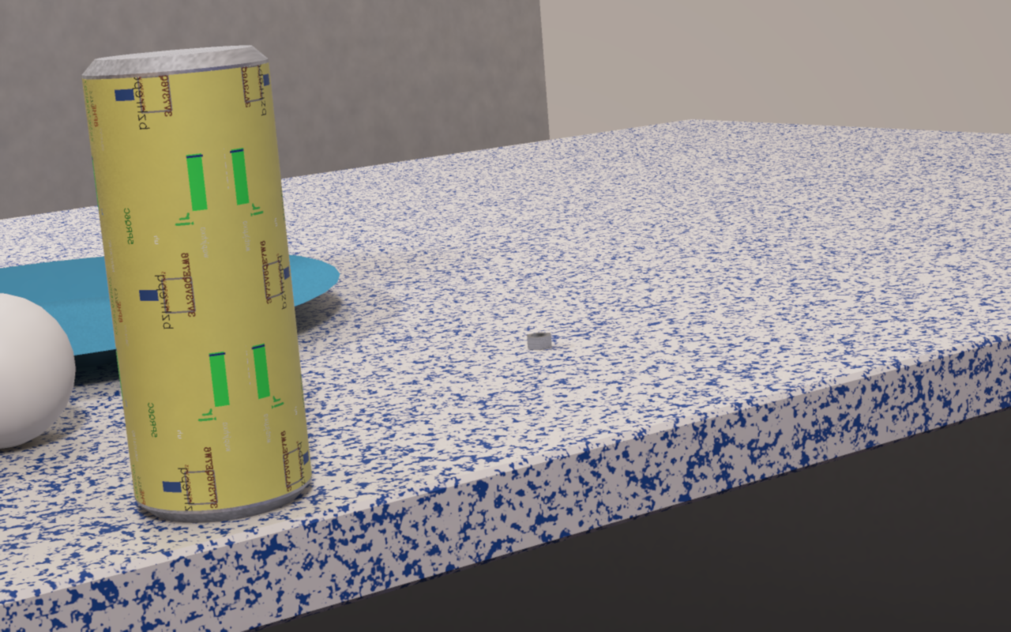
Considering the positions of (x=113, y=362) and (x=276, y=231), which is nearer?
(x=276, y=231)

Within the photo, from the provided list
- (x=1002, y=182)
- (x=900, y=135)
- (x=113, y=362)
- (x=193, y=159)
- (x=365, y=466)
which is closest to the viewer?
(x=193, y=159)

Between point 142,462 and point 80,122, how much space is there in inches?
158.10

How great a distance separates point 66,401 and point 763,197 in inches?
22.19

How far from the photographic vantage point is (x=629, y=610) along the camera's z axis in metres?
2.98

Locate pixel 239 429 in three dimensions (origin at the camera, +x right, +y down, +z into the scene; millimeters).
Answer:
(-76, 32, 495)

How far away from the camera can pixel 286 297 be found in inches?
19.89

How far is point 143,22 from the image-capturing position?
451.3 centimetres

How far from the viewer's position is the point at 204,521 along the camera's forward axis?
50.2 centimetres

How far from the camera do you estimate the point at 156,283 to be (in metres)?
0.48

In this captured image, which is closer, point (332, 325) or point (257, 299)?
point (257, 299)

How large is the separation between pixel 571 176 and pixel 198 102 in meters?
0.78

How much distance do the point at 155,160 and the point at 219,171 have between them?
0.058ft

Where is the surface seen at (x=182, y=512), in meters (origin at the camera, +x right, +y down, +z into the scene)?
(-0.093, 0.056, 0.499)

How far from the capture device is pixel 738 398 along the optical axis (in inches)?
23.37

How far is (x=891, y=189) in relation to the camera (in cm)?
105.3

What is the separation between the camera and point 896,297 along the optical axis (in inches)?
29.06
